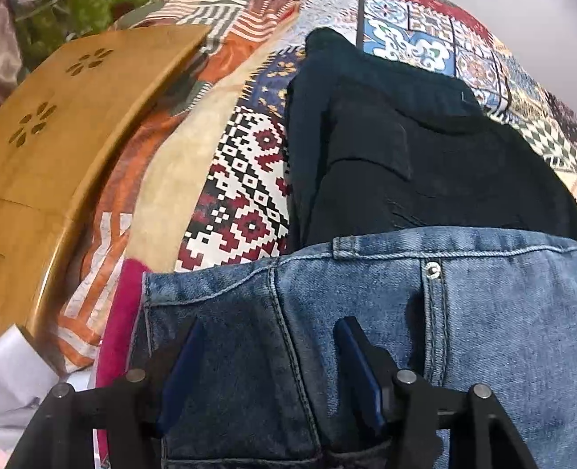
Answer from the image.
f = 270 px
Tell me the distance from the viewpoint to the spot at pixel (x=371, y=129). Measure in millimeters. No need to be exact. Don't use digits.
One hundred forty-nine millimetres
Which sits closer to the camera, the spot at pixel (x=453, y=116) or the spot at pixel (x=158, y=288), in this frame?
The spot at pixel (x=158, y=288)
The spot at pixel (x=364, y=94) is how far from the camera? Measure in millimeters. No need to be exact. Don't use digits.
One hundred seventy-two millimetres
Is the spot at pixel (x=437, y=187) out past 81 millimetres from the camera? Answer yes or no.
Yes
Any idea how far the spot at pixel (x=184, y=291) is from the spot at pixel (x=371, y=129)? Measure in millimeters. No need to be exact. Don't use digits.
One hundred thirty-three millimetres
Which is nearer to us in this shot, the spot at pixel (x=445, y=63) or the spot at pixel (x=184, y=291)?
The spot at pixel (x=184, y=291)
